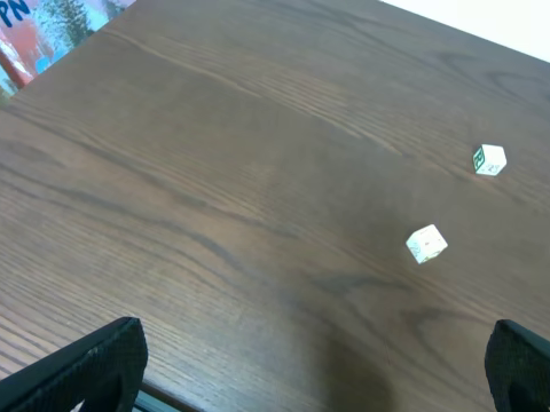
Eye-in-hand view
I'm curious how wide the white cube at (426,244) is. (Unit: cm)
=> 3.8 cm.
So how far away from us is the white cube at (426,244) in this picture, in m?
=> 0.425 m.
